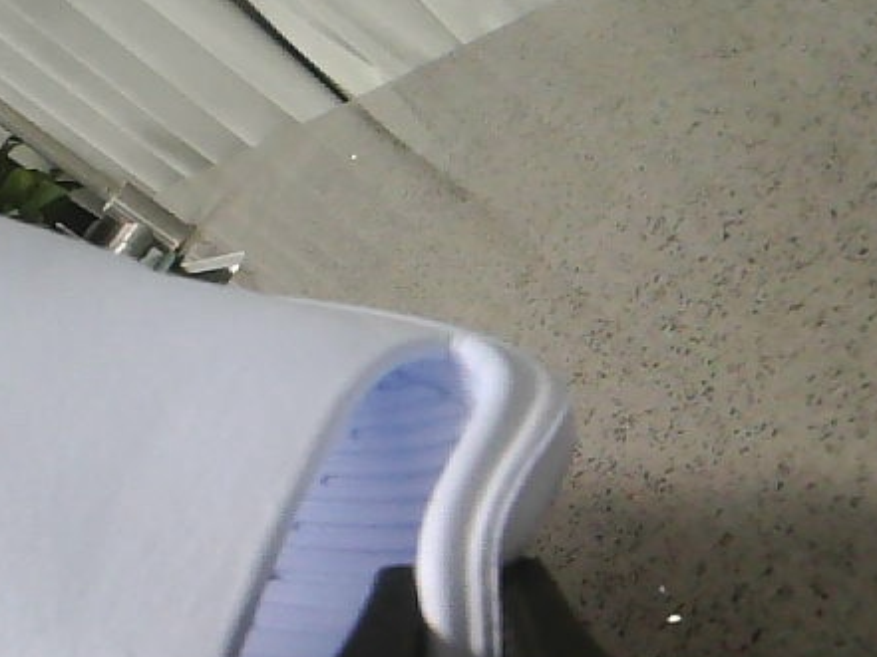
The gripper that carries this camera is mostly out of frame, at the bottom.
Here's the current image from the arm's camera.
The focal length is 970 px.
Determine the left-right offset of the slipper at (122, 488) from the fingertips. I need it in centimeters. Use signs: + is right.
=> -4.5
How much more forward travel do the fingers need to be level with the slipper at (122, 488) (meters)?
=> 0.017
